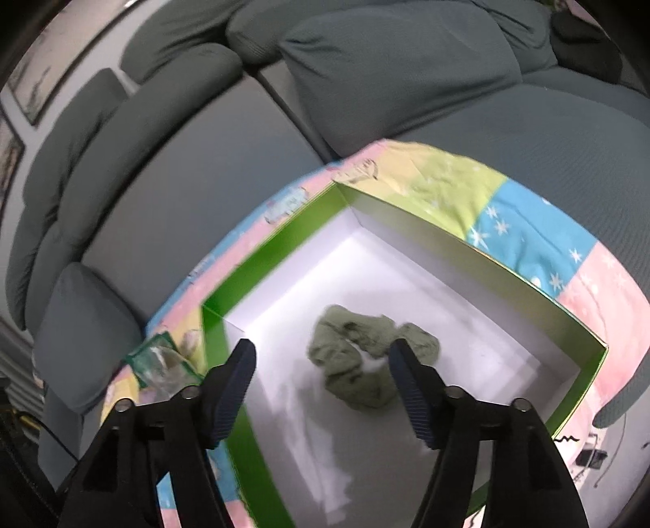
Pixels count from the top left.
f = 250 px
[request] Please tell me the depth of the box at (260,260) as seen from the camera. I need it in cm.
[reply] It's about 25.7 cm away.
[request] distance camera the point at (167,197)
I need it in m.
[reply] Looks like 0.529 m.
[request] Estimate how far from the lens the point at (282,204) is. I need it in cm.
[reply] Maybe 48.4 cm.
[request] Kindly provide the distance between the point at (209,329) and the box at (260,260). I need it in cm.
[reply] They're about 8.9 cm apart.
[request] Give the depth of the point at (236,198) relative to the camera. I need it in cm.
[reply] That's 57.3 cm.
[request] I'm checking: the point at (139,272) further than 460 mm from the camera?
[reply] Yes
